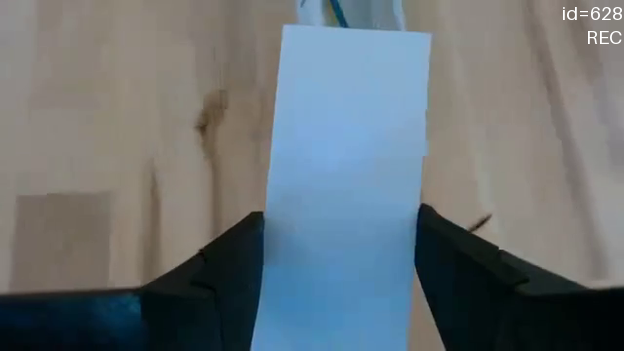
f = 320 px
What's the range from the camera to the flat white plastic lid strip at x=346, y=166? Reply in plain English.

That's 9.4 centimeters.

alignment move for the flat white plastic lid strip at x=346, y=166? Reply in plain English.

0.0 centimeters right and 2.5 centimeters up to line up with the flat white plastic lid strip at x=346, y=166.

